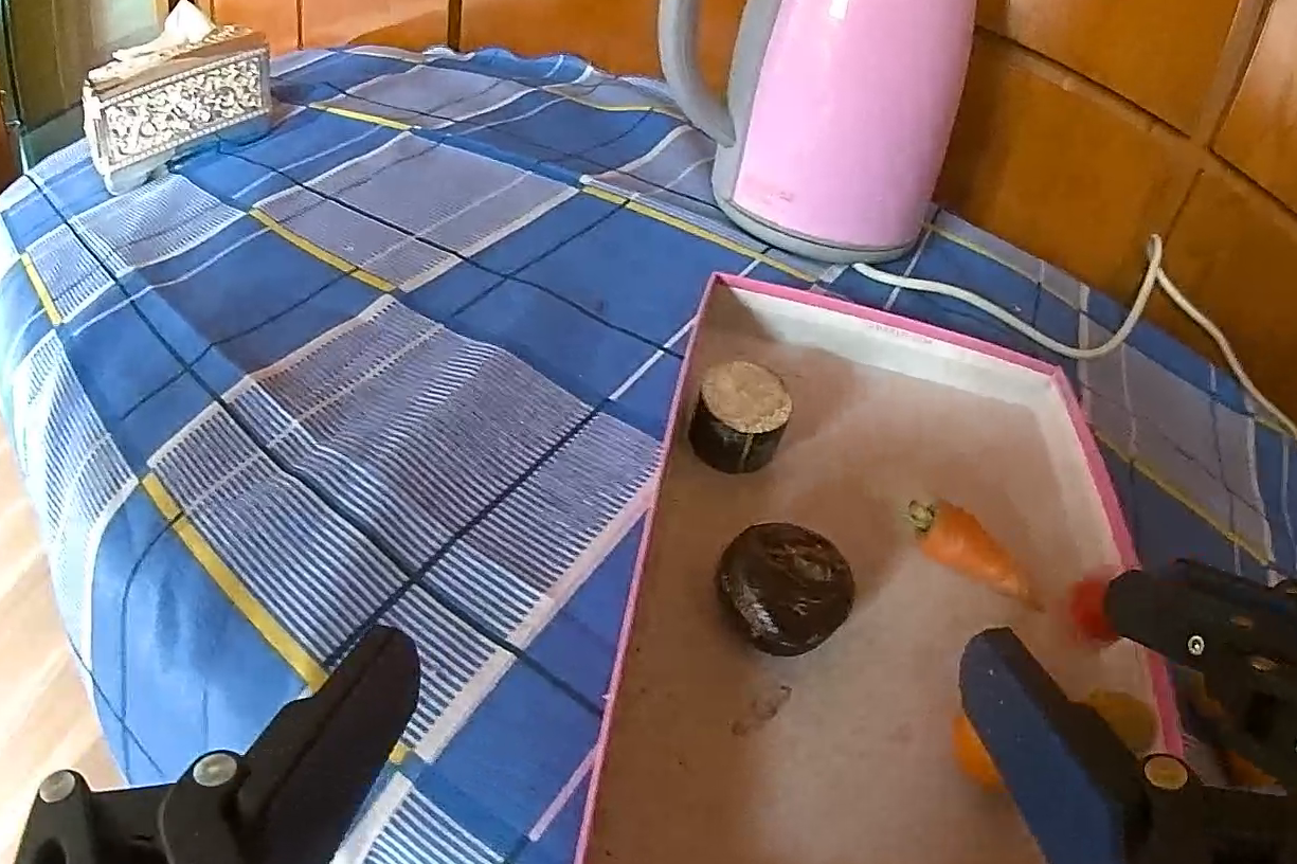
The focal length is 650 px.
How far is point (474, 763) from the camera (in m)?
0.156
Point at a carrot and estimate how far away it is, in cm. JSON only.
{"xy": [949, 534], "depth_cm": 22.1}
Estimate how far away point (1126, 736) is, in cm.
16.5
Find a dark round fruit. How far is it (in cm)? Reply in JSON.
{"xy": [785, 581], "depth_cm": 18.8}
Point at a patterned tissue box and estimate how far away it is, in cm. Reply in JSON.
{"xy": [196, 94], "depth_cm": 35.7}
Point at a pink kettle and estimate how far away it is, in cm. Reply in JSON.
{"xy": [831, 132], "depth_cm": 32.8}
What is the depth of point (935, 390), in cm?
30.5
